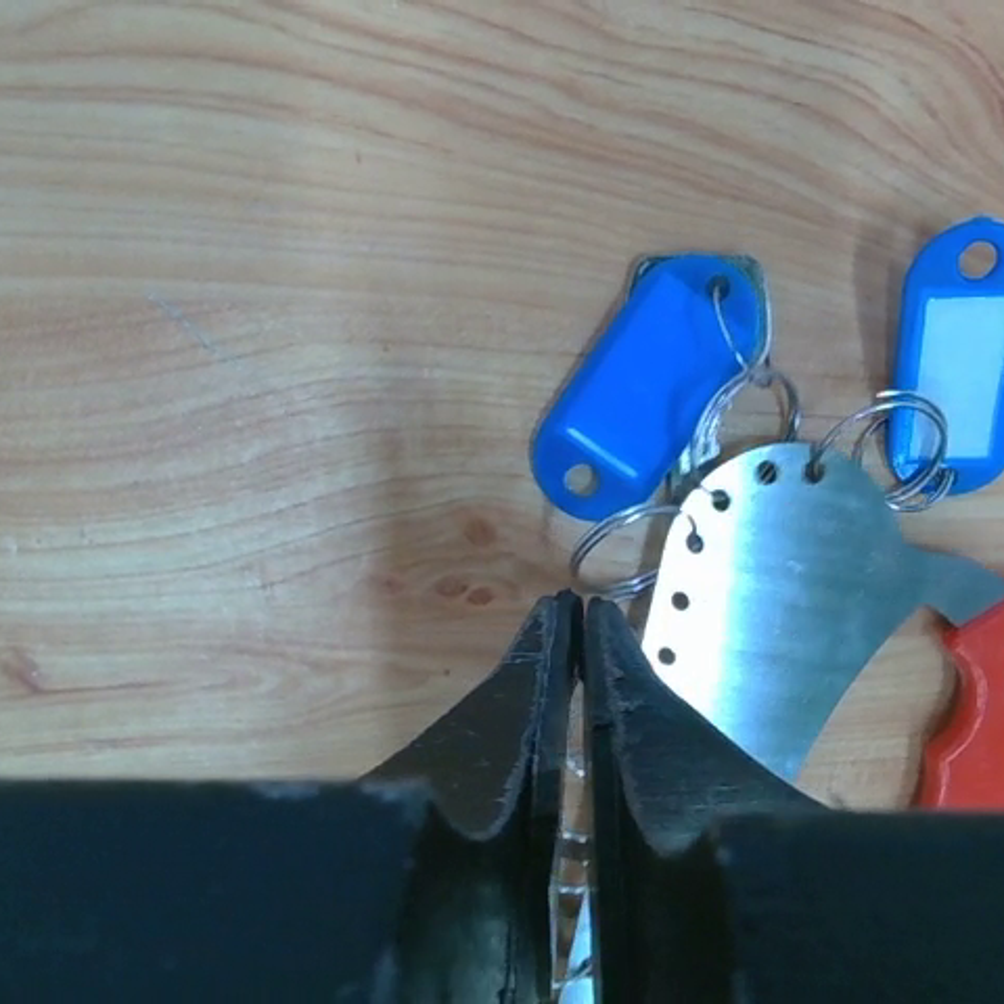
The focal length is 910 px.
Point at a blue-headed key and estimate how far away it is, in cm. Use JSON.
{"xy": [620, 423], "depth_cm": 15.0}
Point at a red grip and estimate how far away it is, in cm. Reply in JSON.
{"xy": [994, 743], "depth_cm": 17.0}
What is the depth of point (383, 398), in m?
0.148
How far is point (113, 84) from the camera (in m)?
0.134
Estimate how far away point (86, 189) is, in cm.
13.6
